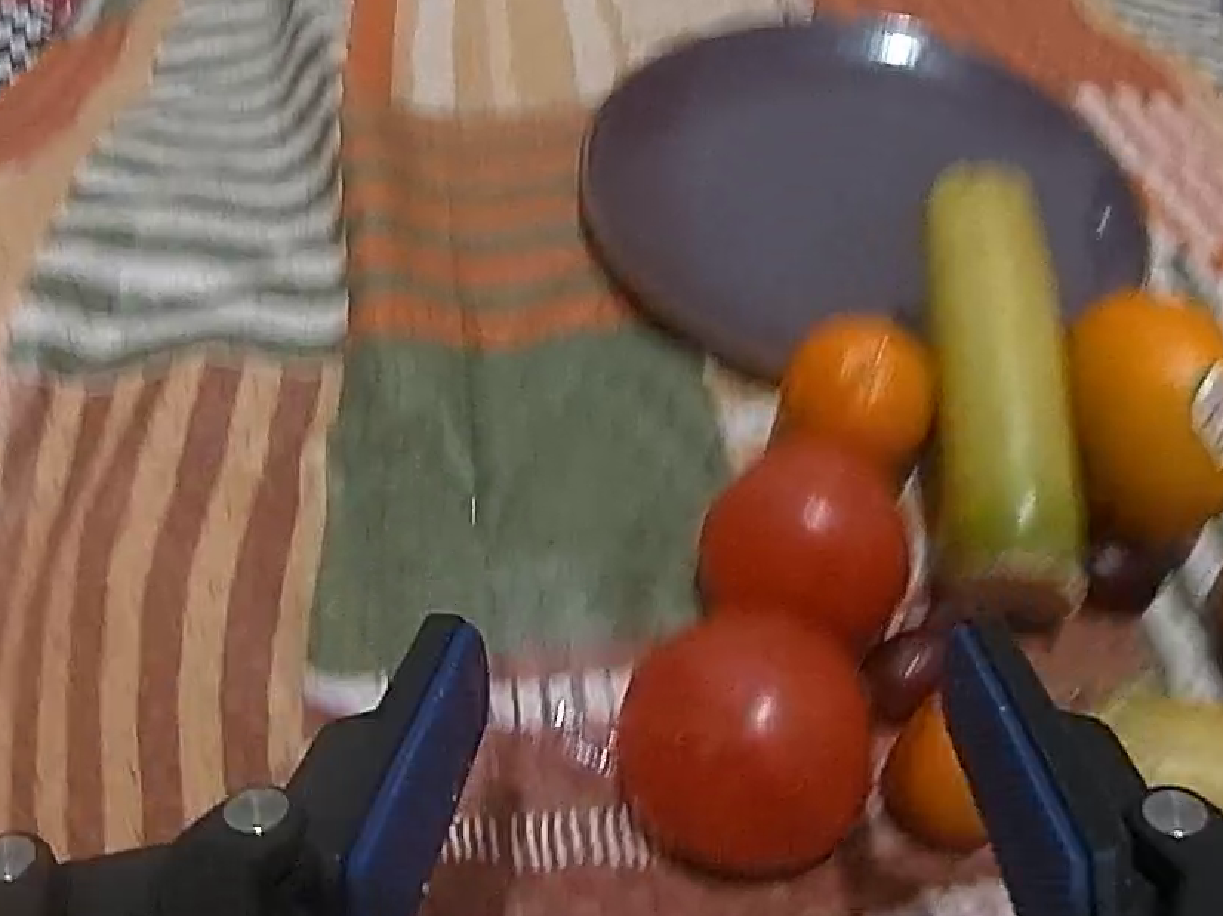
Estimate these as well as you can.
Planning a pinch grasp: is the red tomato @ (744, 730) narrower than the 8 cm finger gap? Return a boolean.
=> True
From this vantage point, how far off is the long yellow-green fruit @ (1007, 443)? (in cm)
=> 19.6 cm
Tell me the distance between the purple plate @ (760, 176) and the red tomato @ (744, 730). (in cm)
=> 21.3 cm
